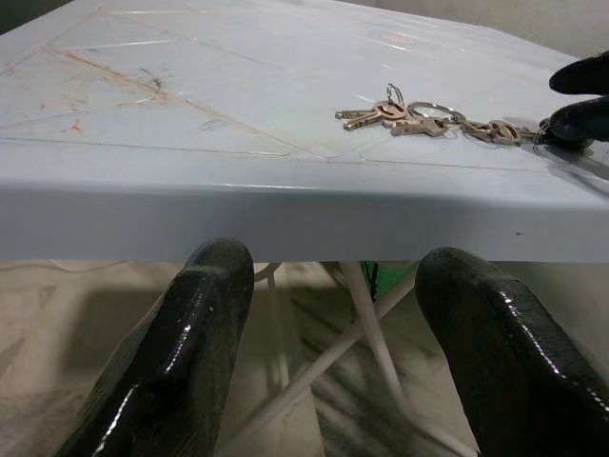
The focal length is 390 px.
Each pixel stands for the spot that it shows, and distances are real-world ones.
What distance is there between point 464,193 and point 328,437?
770 mm

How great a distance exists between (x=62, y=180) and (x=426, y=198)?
15.6 cm

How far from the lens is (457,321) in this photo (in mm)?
81

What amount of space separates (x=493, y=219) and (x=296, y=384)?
590 mm

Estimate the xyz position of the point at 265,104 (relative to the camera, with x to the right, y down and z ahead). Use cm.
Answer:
(-2.6, -7.9, 24.2)

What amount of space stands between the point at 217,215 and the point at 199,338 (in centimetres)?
11.2

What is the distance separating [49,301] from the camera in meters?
0.944

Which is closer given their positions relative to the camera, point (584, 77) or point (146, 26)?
point (584, 77)

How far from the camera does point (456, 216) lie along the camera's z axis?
0.632 feet

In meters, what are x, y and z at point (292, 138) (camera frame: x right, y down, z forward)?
(-0.008, -0.049, 0.207)

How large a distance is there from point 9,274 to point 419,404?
3.515ft

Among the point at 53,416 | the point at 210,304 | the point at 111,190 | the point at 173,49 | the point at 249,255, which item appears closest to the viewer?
the point at 210,304

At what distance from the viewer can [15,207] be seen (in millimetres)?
151

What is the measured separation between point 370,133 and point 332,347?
470 mm

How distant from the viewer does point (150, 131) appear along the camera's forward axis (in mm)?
188

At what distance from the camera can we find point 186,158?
0.565ft

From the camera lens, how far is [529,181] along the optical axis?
212 mm

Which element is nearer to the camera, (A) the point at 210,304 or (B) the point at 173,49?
(A) the point at 210,304

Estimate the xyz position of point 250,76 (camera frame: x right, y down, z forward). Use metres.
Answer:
(-0.042, -0.112, 0.283)

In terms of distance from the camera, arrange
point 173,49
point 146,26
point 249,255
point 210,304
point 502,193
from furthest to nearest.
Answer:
point 146,26 → point 173,49 → point 502,193 → point 249,255 → point 210,304

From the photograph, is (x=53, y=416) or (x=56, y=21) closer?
(x=56, y=21)

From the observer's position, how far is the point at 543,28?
0.918 m

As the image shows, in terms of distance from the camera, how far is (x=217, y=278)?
0.240 ft
